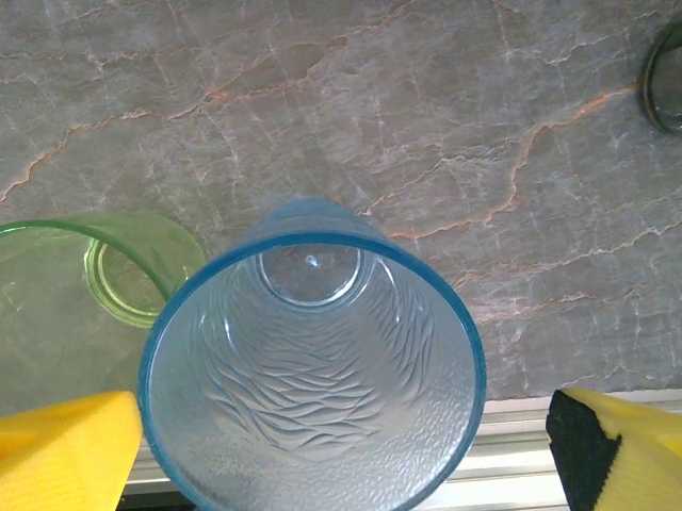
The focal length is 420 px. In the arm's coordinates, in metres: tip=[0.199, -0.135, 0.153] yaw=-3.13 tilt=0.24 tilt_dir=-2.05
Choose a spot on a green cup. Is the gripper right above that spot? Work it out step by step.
Green cup: pixel (65, 287)
Where the gripper would land: (313, 262)
Offset right in the picture ≈ -0.136 m
Offset up in the picture ≈ -0.011 m
Picture right, in the arm's axes = (cos(yaw), sin(yaw)) = (cos(-3.13), sin(-3.13)) = (-1.000, -0.012)
Picture up, in the arm's axes = (-sin(yaw), cos(yaw)) = (0.012, -1.000)
Move = offset right × picture right + offset up × picture up = -0.136 × (-1.000, -0.012) + (-0.011) × (0.012, -1.000) = (0.136, 0.013) m
Goal = tip + move = (0.199, -0.135) + (0.136, 0.013) = (0.335, -0.122) m
Length of the move = √(0.136² + 0.013²) = 0.137 m
Lined up (within 0.02 m)? 0.137 ≥ 0.02, so no
